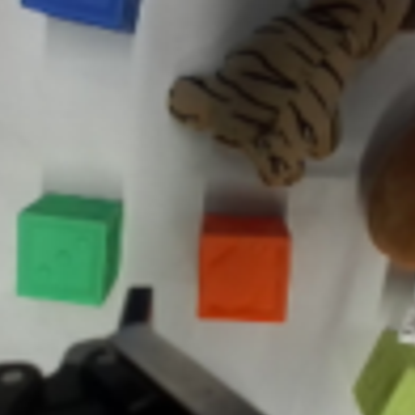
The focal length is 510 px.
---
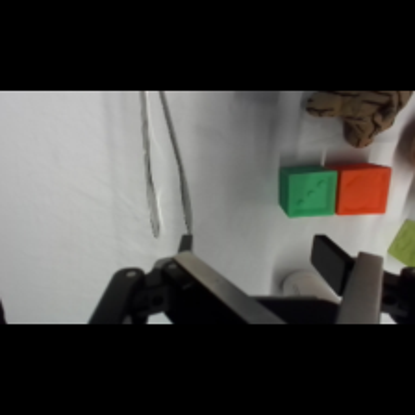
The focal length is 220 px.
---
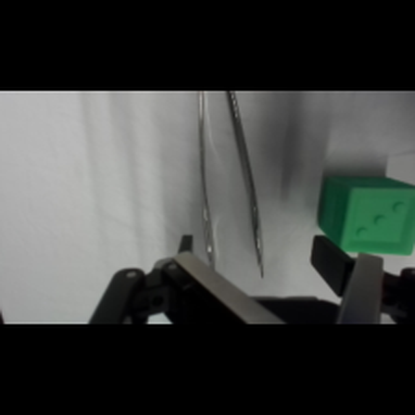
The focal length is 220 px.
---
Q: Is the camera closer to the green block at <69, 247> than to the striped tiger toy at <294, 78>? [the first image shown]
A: No.
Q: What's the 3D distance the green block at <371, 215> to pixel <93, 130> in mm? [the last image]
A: About 272 mm.
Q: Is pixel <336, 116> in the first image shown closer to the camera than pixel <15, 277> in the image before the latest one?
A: Yes.
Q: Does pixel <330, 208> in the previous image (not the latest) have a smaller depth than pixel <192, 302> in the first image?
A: Yes.
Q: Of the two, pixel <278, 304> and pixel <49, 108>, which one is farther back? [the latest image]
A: Pixel <49, 108>.
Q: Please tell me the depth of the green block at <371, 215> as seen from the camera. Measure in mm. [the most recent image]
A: About 178 mm.
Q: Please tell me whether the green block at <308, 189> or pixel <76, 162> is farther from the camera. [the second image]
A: Pixel <76, 162>.
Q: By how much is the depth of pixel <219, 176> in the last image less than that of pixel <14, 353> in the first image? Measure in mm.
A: 149 mm.
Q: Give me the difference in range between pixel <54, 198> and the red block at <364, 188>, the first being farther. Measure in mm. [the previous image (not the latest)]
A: About 92 mm.
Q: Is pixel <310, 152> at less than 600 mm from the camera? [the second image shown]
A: Yes.
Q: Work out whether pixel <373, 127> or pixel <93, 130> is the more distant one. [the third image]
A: Pixel <93, 130>.
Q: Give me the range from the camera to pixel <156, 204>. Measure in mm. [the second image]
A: About 343 mm.
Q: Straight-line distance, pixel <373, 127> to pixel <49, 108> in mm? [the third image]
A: About 320 mm.
